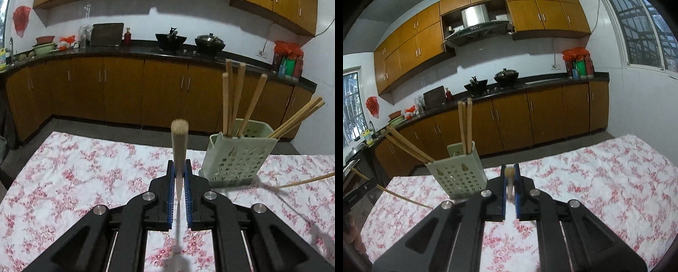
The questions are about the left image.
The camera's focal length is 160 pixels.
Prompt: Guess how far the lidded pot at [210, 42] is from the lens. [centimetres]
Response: 127.5 cm

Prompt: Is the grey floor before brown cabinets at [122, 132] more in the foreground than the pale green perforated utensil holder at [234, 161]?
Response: no

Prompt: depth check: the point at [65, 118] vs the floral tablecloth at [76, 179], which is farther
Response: the point at [65, 118]

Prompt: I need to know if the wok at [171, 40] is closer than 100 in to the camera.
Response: yes

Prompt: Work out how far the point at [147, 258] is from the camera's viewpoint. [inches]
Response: 7.7 in

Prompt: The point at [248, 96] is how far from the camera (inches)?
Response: 54.2 in

